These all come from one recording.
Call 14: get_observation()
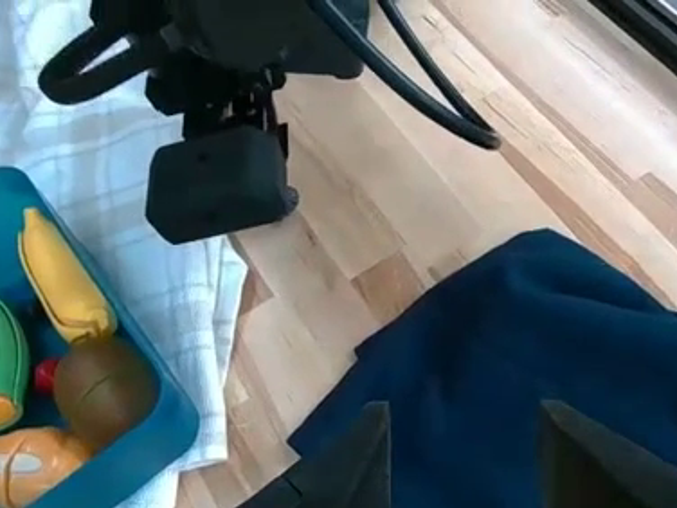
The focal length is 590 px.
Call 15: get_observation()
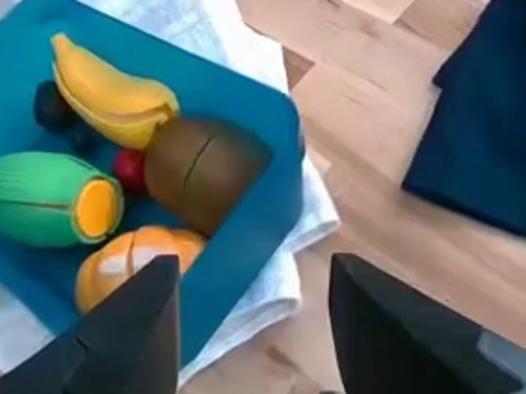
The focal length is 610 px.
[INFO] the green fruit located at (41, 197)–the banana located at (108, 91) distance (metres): 0.069
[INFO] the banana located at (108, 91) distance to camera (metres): 0.315
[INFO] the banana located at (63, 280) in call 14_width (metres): 0.032
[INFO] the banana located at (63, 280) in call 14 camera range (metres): 0.321
